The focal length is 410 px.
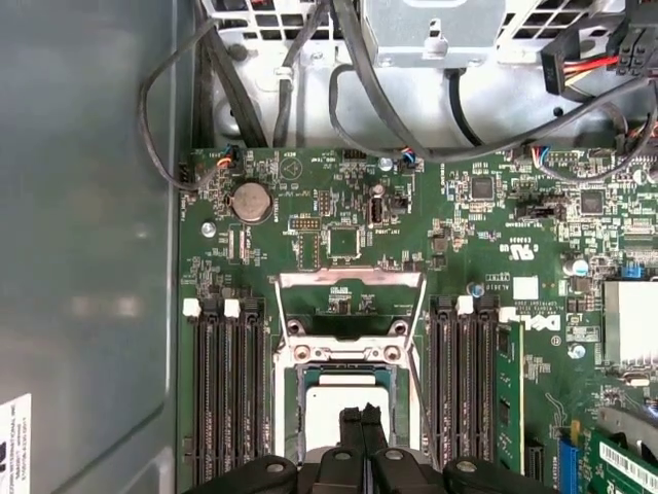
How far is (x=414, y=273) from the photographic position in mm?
209

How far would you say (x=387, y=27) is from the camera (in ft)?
0.448

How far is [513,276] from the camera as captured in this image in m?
0.215

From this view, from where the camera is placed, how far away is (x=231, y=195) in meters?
0.212

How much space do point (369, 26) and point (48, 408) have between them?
0.160 meters

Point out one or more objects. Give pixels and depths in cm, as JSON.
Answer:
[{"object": "cpu cover", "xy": [350, 278], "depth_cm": 21.1}]

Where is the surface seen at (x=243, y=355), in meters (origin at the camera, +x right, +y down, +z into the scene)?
(-0.044, 0.054, 0.213)

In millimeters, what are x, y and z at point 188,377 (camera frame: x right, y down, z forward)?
(-74, 66, 215)

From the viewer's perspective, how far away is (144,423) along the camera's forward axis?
0.185 metres

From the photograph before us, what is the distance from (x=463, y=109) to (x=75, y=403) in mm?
231

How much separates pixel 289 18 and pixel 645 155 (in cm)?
19.8

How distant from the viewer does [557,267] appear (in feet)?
0.702

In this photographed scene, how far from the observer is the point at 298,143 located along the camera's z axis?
0.234 metres

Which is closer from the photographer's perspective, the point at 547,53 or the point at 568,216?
the point at 547,53

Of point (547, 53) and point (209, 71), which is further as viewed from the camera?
point (209, 71)

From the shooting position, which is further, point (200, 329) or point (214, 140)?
point (214, 140)

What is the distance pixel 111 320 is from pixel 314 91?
0.532 feet

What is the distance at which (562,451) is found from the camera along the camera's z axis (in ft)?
0.683
